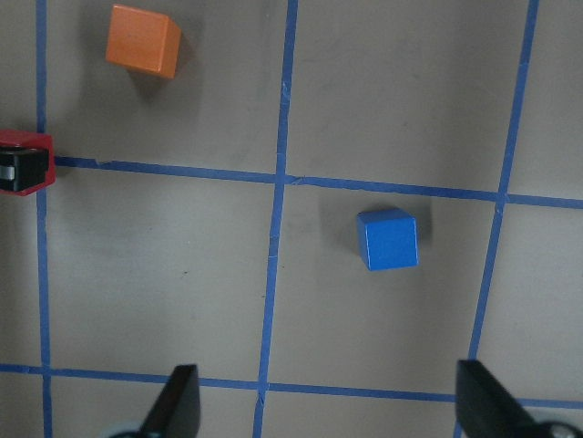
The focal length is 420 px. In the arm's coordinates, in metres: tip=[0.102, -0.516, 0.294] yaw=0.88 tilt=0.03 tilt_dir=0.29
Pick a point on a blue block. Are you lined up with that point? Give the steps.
Blue block: pixel (387, 233)
Spot straight below the gripper: (299, 238)
Offset right in the picture ≈ 0.083 m
Offset up in the picture ≈ 0.011 m
Picture right, in the arm's axes = (cos(yaw), sin(yaw)) = (cos(0.88), sin(0.88)) = (0.637, 0.771)
Picture up, in the arm's axes = (-sin(yaw), cos(yaw)) = (-0.771, 0.637)
Move = offset right × picture right + offset up × picture up = 0.083 × (0.637, 0.771) + 0.011 × (-0.771, 0.637) = (0.044, 0.071) m
Goal = tip + move = (0.102, -0.516) + (0.044, 0.071) = (0.146, -0.445) m
Distance to move = √(0.044² + 0.071²) = 0.084 m
Lined up (within 0.02 m)? 0.084 ≥ 0.02, so no
